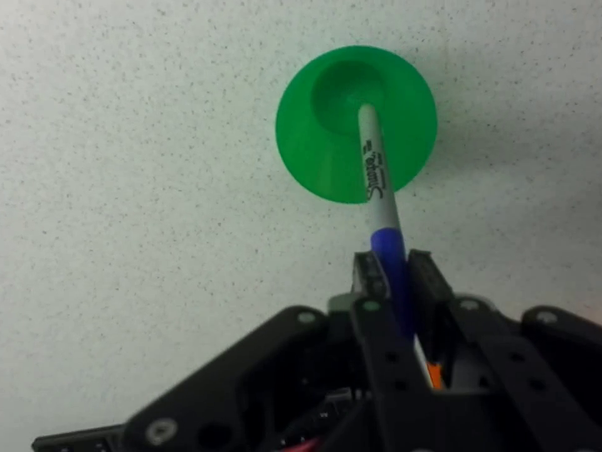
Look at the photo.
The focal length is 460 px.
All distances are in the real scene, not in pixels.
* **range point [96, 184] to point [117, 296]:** 0.098 metres.
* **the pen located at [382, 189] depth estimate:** 0.186 metres.
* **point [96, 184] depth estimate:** 0.331 metres.
